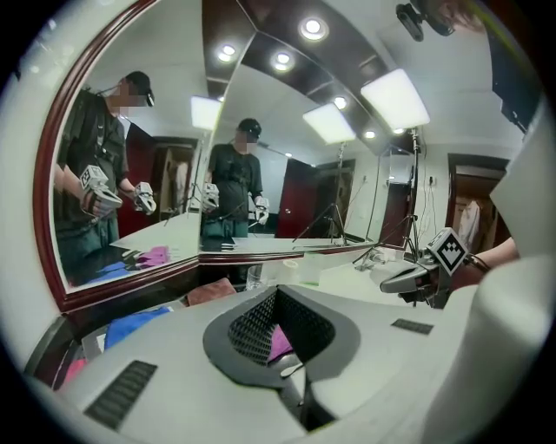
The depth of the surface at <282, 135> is 1.73m.
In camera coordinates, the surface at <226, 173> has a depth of 0.96m.
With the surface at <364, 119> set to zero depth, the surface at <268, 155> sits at 1.51m.
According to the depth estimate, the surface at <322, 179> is 2.24m from the camera.
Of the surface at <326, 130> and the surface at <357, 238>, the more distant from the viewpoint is the surface at <357, 238>.
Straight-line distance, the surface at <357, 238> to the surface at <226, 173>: 1.68m.
